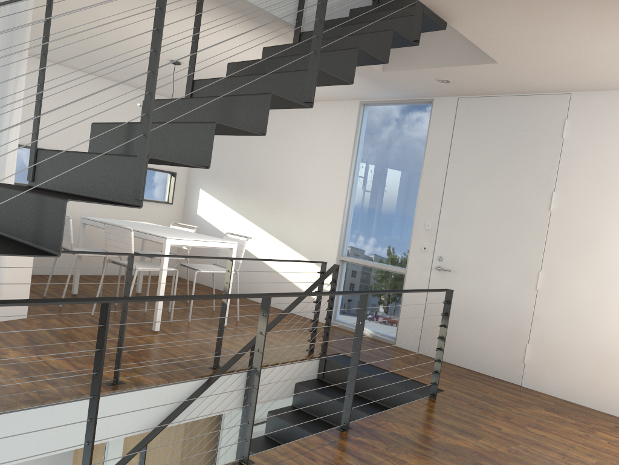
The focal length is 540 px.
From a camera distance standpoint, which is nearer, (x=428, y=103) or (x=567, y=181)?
(x=567, y=181)

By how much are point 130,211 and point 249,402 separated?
185 inches

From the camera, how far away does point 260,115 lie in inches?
82.8

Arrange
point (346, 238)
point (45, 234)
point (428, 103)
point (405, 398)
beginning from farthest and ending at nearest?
point (346, 238) → point (428, 103) → point (405, 398) → point (45, 234)

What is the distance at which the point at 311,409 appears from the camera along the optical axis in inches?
148

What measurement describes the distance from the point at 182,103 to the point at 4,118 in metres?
1.09

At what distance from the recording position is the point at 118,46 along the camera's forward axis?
4.46m

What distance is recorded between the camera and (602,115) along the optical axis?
3759 mm

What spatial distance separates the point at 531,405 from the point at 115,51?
4.32 metres

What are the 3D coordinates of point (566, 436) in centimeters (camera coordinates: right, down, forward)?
(147, 109, 308)

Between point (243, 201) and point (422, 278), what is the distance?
8.04 ft

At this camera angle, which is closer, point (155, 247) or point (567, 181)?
point (567, 181)

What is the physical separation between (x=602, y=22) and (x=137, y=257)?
5403 mm

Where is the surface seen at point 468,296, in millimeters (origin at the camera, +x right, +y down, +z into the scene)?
(1289, 407, 4337)

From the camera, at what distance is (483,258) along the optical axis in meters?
4.27

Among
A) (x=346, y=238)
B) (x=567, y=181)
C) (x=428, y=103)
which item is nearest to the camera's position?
(x=567, y=181)

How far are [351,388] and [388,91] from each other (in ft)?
9.48

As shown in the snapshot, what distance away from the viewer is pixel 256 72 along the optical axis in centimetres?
286

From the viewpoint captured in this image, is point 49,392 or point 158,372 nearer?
point 49,392

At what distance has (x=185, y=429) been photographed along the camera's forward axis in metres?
4.30

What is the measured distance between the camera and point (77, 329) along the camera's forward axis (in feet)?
12.6

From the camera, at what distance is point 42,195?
1.66 metres

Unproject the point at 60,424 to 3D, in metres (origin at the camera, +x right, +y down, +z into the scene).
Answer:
(-1.21, 0.86, 2.60)
